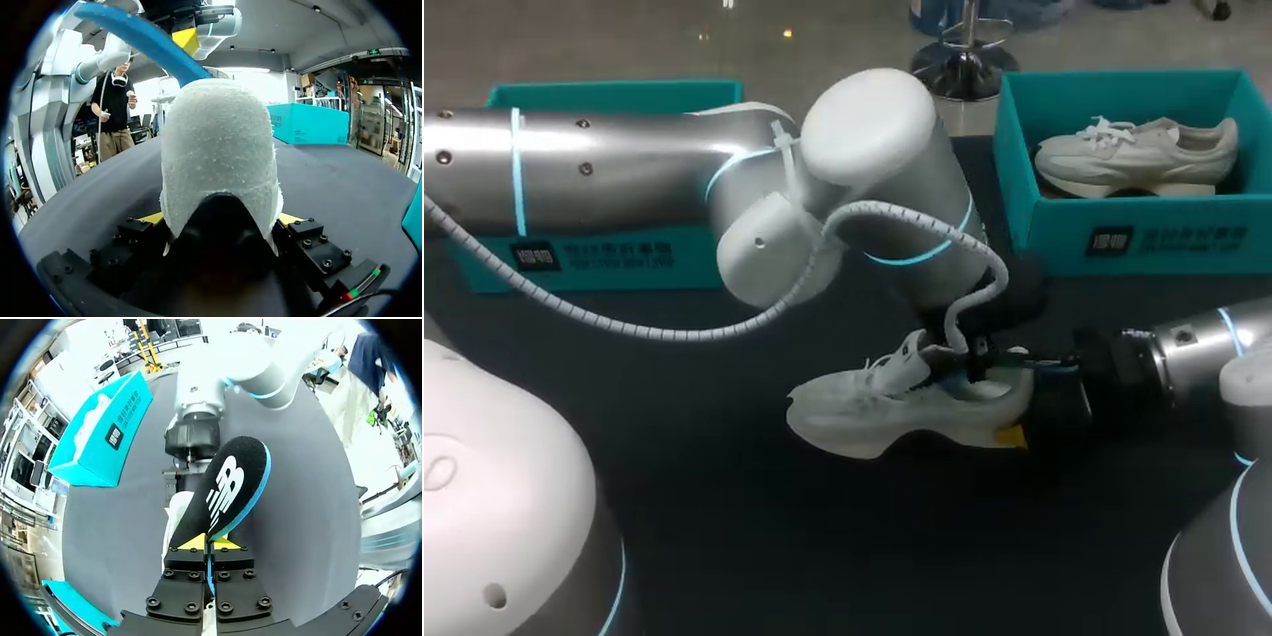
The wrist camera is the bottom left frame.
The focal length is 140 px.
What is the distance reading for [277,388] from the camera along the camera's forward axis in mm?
192

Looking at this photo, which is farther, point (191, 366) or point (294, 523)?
point (294, 523)

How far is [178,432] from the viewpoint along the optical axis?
0.512ft

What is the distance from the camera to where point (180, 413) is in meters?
0.214

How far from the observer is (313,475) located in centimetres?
26.1

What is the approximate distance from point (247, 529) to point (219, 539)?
158 millimetres

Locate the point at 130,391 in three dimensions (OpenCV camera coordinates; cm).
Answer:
(-23.9, -26.6, 30.4)

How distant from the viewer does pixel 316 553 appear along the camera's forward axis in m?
0.197

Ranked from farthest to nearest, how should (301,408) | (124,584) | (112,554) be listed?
(301,408), (112,554), (124,584)

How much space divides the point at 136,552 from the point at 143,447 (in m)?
0.264

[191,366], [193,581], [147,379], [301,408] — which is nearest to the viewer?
[193,581]

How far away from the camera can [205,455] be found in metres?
0.195

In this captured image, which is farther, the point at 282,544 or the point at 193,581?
the point at 282,544

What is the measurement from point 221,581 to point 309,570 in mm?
266

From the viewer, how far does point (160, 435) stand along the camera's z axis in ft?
1.141

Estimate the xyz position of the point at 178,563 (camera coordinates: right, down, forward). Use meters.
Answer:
(-0.019, 0.050, 0.072)

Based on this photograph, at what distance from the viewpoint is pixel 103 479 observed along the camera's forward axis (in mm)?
260

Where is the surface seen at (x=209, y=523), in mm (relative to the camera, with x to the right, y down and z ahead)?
(0, 33, 108)

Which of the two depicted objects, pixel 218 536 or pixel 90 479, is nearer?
pixel 218 536

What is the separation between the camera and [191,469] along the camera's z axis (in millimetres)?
226

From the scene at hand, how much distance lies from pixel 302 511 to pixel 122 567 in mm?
415

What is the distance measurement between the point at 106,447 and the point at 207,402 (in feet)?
0.835

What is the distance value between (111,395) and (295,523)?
0.740 metres
